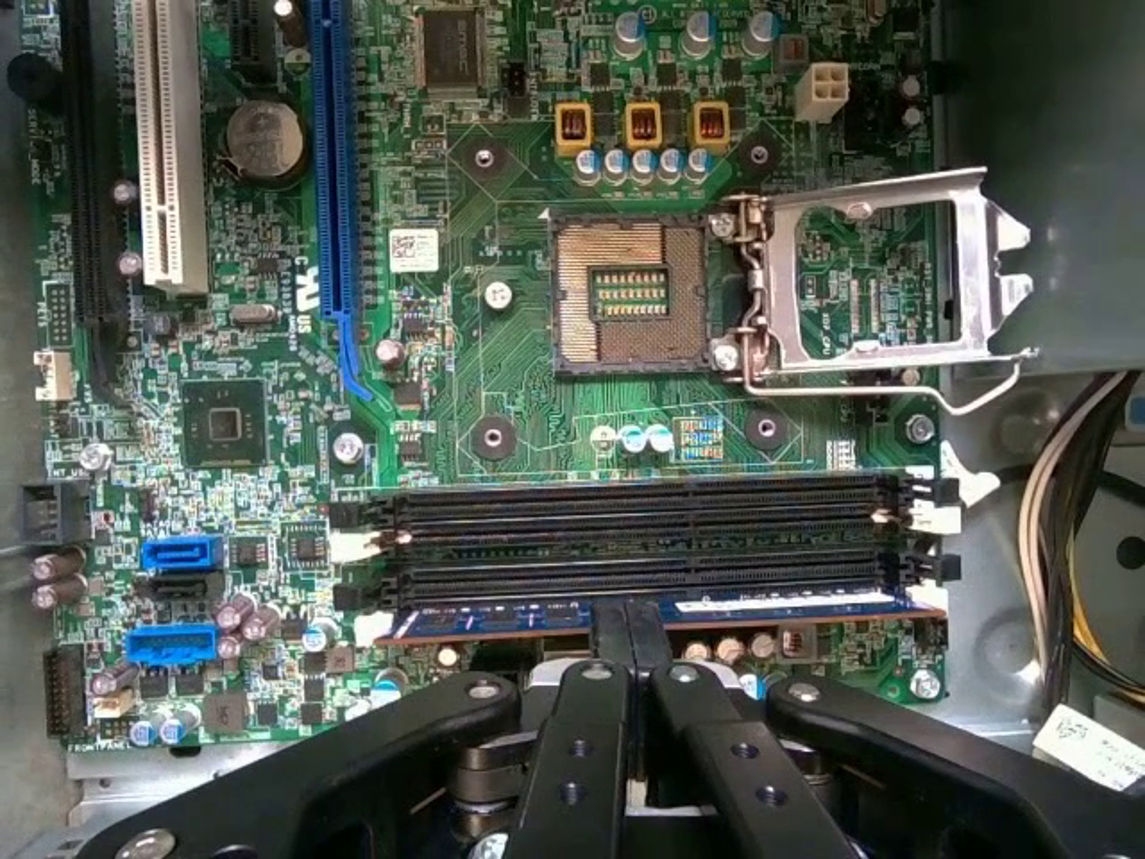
Q1. Measure the width of the CPU socket @ x=618, y=296 from the image. (Unit: mm) Leave out the unit.
A1. 41

Q2. What's the distance from my viewpoint to the ram @ x=770, y=611? (Unit: mm) Leave out the unit.
A2. 175

Q3. Please report the distance between the lens and the green motherboard @ x=485, y=358. (Unit: mm) Leave out the unit.
A3. 191

